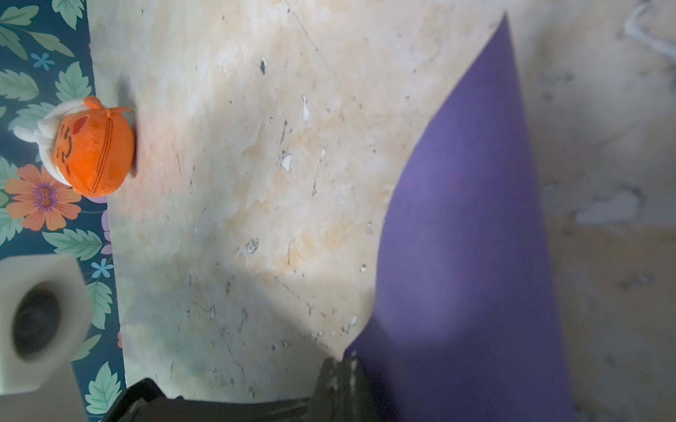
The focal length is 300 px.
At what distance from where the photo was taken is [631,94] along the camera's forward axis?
0.058m

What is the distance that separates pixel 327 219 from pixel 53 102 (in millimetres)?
666

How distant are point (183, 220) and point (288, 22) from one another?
167 millimetres

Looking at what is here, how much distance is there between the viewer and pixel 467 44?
7.7cm

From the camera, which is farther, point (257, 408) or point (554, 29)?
point (257, 408)

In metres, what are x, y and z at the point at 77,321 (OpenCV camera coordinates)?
(-0.085, 0.034, 0.096)

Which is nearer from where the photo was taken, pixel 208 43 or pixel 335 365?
pixel 335 365

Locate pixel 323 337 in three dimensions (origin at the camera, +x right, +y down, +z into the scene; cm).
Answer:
(-0.6, 5.0, 12.6)

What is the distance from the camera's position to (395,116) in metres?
0.094

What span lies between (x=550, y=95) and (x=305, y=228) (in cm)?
9.3

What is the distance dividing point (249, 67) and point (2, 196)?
58.7 cm

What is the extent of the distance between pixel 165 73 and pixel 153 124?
55 millimetres

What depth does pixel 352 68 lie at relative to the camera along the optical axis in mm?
104

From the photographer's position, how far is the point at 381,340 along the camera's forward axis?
9.5cm

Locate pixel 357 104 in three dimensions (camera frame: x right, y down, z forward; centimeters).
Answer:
(0.7, -3.5, 10.4)

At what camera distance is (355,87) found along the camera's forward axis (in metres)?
0.104

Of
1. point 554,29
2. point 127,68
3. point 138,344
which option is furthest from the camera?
point 138,344

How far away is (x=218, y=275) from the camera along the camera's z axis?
7.68 inches

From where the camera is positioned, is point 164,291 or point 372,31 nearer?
point 372,31

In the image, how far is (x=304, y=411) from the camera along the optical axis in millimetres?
109

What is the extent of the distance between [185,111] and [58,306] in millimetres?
159

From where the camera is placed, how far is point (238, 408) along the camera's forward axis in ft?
0.365

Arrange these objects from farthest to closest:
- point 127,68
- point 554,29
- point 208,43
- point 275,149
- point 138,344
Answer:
1. point 138,344
2. point 127,68
3. point 208,43
4. point 275,149
5. point 554,29
